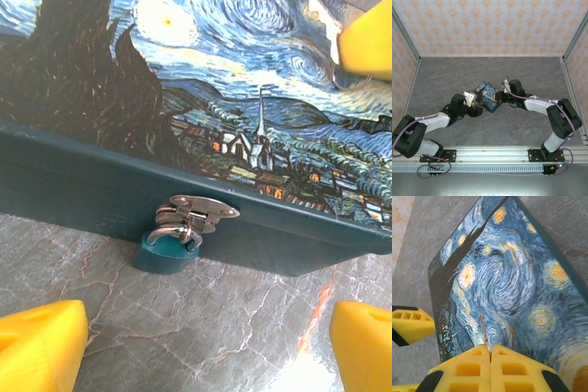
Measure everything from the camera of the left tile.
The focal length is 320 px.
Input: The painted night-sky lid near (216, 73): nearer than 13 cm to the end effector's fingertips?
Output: Yes.
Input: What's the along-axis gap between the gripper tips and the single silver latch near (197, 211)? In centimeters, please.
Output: 2.2 cm.
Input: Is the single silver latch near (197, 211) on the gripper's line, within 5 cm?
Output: Yes.
